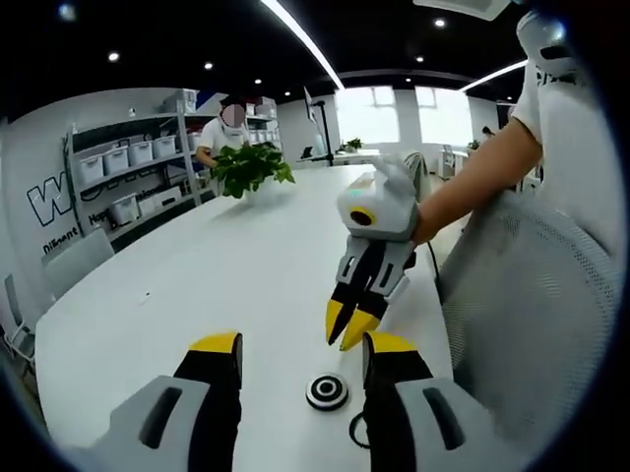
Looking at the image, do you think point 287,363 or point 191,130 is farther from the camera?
point 191,130

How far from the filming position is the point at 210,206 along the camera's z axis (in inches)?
43.07

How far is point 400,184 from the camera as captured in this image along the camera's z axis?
0.581 feet

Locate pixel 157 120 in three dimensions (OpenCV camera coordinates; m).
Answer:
(-1.782, -1.382, 1.615)

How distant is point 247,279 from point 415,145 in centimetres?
560.8

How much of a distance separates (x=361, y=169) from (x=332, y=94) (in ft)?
15.06

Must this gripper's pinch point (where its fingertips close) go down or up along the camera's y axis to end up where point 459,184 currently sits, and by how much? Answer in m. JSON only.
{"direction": "up", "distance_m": 0.137}

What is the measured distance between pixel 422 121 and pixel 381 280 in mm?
5744

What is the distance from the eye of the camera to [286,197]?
98.1 cm

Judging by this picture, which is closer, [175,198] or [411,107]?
[175,198]

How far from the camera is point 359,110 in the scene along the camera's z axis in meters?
4.61

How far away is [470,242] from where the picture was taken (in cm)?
26.1

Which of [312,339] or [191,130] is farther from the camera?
[191,130]

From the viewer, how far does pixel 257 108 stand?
368.7cm

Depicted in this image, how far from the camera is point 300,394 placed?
0.18 metres

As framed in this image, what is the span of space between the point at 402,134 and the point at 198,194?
486.0 centimetres

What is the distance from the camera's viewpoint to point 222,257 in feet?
1.66

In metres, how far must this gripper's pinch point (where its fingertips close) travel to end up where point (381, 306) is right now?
0.10

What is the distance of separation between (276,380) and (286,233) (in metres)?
0.42

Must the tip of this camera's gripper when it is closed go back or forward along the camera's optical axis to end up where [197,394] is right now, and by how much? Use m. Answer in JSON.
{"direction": "back", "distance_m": 0.064}

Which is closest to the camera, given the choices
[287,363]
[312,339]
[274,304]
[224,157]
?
[287,363]

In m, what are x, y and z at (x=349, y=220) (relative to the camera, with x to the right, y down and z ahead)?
(0.040, -0.020, 0.212)

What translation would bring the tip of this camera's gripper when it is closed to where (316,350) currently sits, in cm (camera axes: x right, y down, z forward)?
(0.3, 8.0, 12.0)

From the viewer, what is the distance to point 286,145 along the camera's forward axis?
547.9 cm

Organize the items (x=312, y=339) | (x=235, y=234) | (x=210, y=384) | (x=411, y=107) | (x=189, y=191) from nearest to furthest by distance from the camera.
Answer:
(x=210, y=384), (x=312, y=339), (x=235, y=234), (x=189, y=191), (x=411, y=107)

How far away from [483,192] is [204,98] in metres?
4.04

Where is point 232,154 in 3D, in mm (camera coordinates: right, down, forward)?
(-340, -369, 807)
